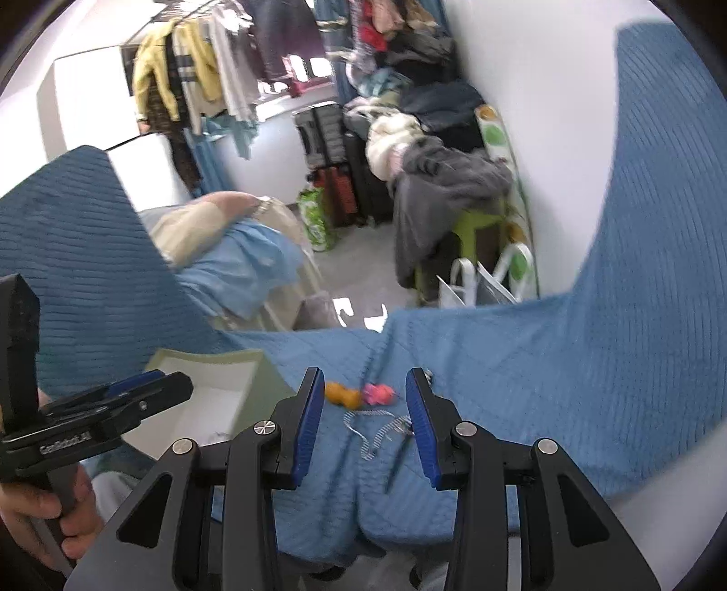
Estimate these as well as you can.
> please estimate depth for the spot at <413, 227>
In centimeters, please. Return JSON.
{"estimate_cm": 79.3}
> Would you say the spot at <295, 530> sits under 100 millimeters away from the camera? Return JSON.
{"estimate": false}
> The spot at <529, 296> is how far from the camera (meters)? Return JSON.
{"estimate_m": 0.735}
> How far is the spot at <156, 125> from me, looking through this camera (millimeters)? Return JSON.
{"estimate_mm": 974}
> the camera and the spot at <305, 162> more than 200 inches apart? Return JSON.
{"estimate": false}
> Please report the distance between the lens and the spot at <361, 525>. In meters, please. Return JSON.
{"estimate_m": 0.229}
